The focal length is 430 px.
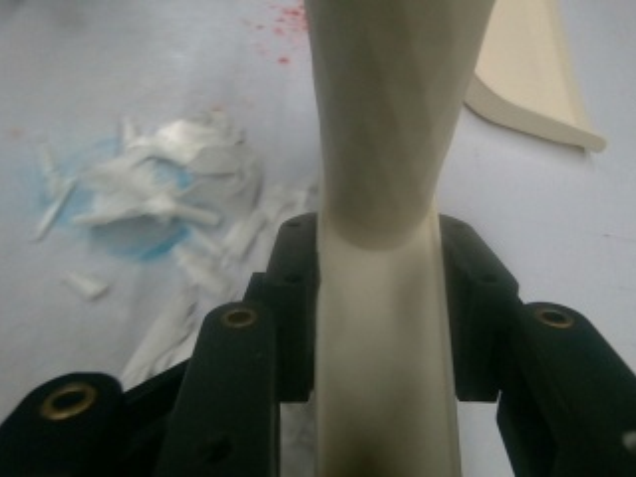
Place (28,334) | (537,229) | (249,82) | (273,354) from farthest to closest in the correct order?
(537,229), (249,82), (28,334), (273,354)

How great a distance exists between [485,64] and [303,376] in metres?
0.236

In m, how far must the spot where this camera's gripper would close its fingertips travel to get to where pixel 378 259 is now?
0.020

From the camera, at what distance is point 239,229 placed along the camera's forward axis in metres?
0.162

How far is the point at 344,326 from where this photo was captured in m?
0.083

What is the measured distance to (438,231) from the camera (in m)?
0.096

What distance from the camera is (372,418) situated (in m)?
0.074

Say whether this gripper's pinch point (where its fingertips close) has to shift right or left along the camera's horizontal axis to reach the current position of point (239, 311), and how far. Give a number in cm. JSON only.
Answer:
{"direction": "left", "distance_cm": 2.7}

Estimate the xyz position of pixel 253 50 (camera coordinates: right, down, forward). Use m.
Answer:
(-0.029, -0.086, 0.199)

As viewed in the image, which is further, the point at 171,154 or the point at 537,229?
the point at 537,229

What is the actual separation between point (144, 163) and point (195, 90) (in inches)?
1.64

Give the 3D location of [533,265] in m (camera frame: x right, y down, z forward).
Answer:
(0.104, 0.013, 0.204)

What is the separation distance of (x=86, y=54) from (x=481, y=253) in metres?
0.167

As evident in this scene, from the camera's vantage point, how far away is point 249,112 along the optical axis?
18.5 cm

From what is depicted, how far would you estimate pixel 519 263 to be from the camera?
7.92 inches

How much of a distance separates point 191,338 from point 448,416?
92 mm

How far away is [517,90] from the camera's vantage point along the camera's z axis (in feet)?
0.816

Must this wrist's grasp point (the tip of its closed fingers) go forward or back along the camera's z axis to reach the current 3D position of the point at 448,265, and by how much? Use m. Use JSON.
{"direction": "back", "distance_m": 0.023}

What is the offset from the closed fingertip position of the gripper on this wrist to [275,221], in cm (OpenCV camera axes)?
(-3.0, -1.3, 5.5)

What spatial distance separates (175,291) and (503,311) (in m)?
0.107

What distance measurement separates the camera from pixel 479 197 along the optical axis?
8.22 inches

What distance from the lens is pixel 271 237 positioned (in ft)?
0.539

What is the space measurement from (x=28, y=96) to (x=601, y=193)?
0.281 m

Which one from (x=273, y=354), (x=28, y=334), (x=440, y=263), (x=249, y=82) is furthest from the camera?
(x=249, y=82)

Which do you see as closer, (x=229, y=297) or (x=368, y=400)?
(x=368, y=400)

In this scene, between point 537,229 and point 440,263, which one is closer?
point 440,263

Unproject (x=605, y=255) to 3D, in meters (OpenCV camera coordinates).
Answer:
(0.154, 0.009, 0.223)
